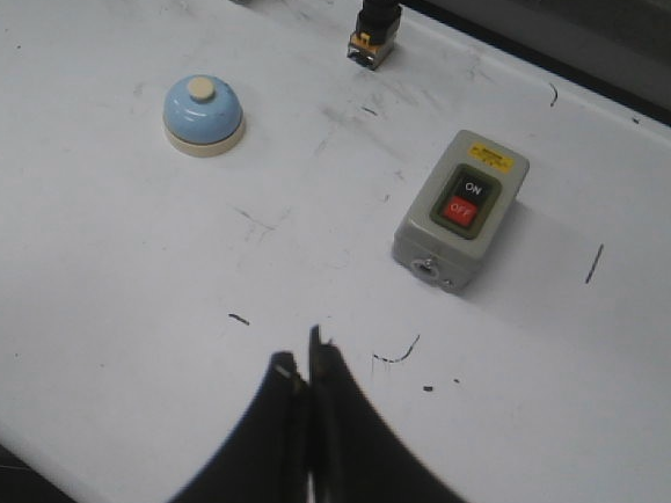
what length is the grey switch box at column 445, row 234
106 mm

Would a 20 mm slot accommodate the grey switch box at column 445, row 234 widthwise? Reply YES or NO.
NO

Estimate how far from the lens the grey switch box at column 445, row 234 is.
361 mm

